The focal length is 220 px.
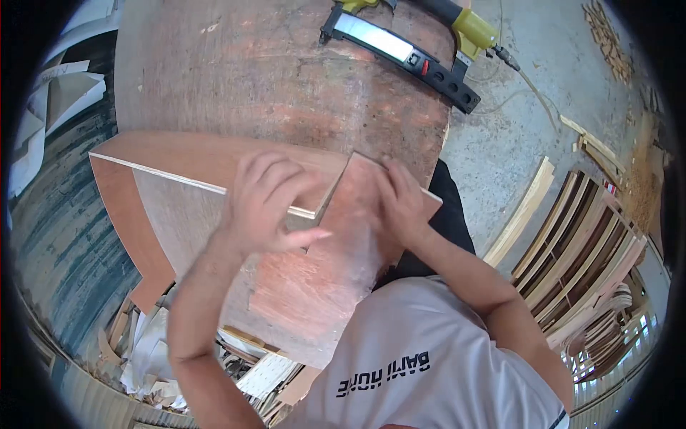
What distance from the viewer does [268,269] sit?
668 mm

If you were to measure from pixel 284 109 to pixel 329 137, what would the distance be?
108 mm

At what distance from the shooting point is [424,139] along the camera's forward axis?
1.192 feet

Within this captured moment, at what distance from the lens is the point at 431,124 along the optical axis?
0.34m

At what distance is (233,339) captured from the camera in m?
1.37

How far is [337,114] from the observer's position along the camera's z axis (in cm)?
37.3

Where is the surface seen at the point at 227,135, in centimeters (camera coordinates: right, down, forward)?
(-27.3, -18.8, 43.7)

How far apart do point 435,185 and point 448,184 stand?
5.48 inches

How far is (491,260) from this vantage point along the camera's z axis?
131.6 centimetres

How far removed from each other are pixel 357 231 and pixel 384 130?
0.23 meters

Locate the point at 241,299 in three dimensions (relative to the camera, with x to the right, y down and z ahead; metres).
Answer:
(-0.484, 0.396, 0.904)

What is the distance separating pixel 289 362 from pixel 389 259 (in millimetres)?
1886

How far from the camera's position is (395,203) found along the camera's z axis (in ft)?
1.20

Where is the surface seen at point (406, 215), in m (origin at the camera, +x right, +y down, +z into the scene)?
(0.107, -0.001, 0.365)

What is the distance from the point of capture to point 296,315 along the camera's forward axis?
2.644 ft

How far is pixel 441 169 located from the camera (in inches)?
34.28

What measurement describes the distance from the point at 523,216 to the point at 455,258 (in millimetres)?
1244
